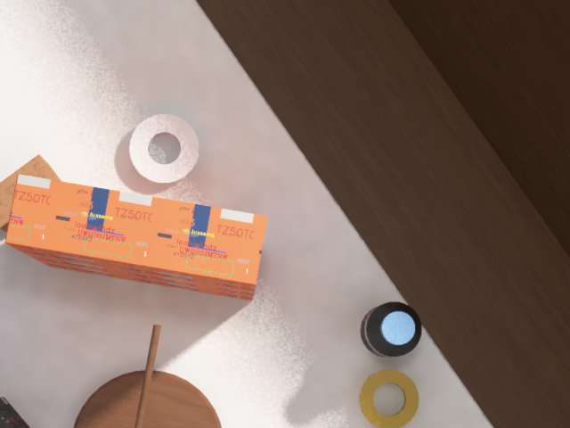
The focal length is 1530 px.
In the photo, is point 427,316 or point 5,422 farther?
point 427,316

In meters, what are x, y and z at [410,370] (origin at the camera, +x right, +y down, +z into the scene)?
(0.122, 0.153, 1.497)

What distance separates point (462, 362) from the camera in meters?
2.30

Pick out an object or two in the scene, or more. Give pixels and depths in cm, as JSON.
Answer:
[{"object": "box", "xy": [136, 237], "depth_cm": 121.1}]

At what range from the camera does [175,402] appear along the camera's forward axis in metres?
1.47

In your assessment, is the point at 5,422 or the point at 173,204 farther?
the point at 5,422

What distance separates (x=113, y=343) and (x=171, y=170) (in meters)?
0.18

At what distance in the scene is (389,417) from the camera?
4.832 feet

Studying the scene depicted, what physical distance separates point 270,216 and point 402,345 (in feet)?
0.66

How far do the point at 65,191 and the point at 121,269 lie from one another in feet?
0.42

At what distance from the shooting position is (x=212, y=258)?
1211 mm

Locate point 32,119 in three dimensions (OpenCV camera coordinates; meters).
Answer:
(-0.249, -0.093, 1.510)

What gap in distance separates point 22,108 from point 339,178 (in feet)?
2.90

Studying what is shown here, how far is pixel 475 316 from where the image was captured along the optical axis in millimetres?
2309

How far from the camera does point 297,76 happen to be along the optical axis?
2.34 meters

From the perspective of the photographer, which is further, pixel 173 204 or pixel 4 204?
pixel 4 204

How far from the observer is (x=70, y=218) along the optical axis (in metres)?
1.21

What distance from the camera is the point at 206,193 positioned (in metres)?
1.51
